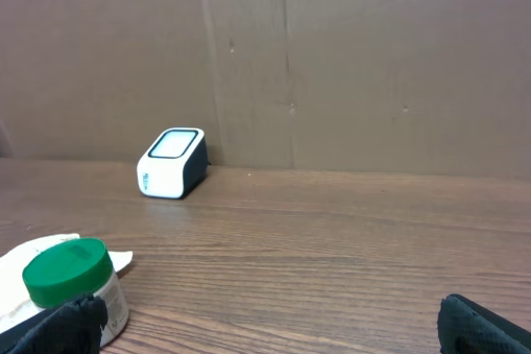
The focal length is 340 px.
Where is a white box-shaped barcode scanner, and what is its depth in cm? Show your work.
Pixel: (172, 163)
Opposite edges: (138, 162), (208, 162)
Apparent span = 208 - 138 = 70 px
Real span ≈ 12.0 cm
Distance = focal length × real span / apparent span = 340 × 12.0 / 70 = 58.3 cm
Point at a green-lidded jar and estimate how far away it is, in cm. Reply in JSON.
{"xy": [68, 272], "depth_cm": 27.8}
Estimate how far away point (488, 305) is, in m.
0.32
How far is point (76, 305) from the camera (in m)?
0.08
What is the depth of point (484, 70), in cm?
50.4
